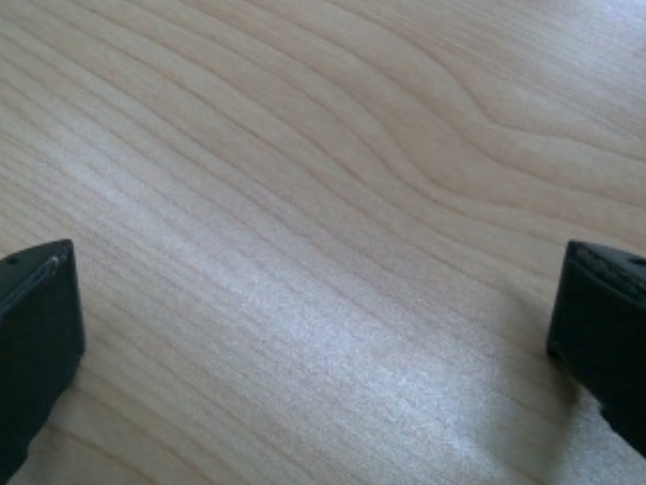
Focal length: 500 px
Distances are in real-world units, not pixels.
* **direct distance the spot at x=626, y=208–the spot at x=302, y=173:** 0.074 m.
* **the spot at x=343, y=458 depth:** 0.091 m.
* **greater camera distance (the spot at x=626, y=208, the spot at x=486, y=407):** The spot at x=626, y=208.
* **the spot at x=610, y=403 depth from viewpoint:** 0.079 m.
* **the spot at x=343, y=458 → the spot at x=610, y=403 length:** 0.043 m.
